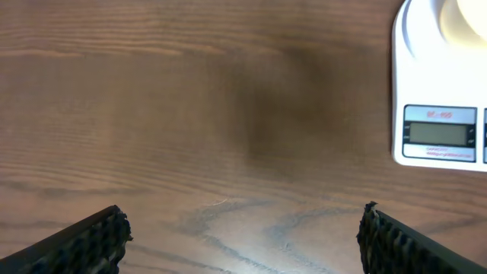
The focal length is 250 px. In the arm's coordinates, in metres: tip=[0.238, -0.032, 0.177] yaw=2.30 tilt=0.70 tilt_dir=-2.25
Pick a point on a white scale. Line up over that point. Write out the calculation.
White scale: at (438, 68)
Spot straight below the gripper: (266, 205)
Gap right in the image: about 0.176 m
Gap up in the image: about 0.136 m
Image right, in the arm's axes = (cos(yaw), sin(yaw)) = (cos(2.30), sin(2.30)) = (-0.666, 0.746)
Image up, in the arm's axes = (-sin(yaw), cos(yaw)) = (-0.746, -0.666)
Move = gap right * image right + gap up * image up = 0.176 * (-0.666, 0.746) + 0.136 * (-0.746, -0.666) = (-0.219, 0.041) m
Goal = tip + move = (0.238, -0.032) + (-0.219, 0.041) = (0.019, 0.009) m
Length of the move = sqrt((-0.219)^2 + 0.041^2) = 0.223 m
Lined up before moving (within 0.02 m)? 0.223 >= 0.02, so no
